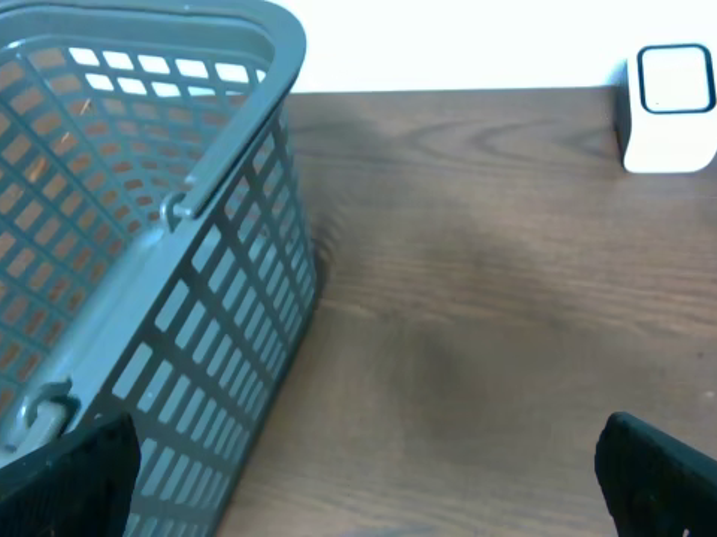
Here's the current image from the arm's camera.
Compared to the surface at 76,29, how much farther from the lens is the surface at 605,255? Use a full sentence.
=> The depth of the surface at 605,255 minus the depth of the surface at 76,29 comes out to 117 millimeters.
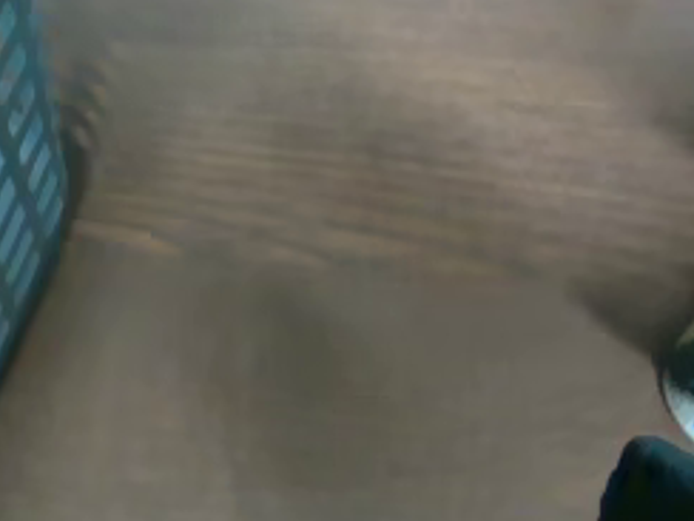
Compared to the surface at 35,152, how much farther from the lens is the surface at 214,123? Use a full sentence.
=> The depth of the surface at 214,123 minus the depth of the surface at 35,152 comes out to 141 millimeters.
